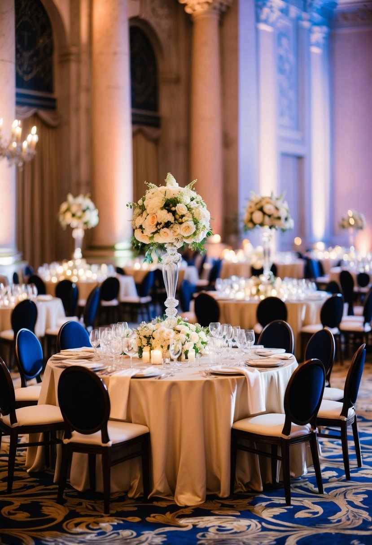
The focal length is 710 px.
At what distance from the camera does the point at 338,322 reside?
24.3 feet

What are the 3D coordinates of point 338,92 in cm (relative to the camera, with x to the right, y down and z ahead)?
(392, -463, 1822)

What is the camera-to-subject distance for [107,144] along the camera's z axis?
12.5 metres

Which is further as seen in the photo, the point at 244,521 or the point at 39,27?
the point at 39,27

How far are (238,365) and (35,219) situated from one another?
983 cm

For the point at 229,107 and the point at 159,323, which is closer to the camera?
the point at 159,323

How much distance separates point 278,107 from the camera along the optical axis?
663 inches

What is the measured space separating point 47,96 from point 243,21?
456 centimetres

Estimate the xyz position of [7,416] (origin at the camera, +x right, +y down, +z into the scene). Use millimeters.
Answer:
(-1108, 898, 4406)

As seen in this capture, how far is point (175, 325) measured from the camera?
462cm

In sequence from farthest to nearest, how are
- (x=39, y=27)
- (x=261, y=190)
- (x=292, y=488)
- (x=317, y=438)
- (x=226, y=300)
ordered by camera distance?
(x=261, y=190) → (x=39, y=27) → (x=226, y=300) → (x=317, y=438) → (x=292, y=488)

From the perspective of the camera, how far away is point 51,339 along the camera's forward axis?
8.01 metres

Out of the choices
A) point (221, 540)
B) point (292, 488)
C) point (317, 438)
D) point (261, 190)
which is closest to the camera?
point (221, 540)

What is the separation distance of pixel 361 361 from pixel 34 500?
2.14 metres

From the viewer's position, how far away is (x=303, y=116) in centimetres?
1752

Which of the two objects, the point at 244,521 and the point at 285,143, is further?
the point at 285,143

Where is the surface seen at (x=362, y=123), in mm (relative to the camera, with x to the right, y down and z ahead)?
(4521, -3827, 18109)

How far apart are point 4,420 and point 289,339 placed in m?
2.16

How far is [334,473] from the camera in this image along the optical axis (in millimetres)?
4512

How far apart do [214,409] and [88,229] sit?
9.89m

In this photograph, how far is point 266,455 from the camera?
4.05 m

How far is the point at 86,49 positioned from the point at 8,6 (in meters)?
2.89

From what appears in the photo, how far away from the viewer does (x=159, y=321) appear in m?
4.77
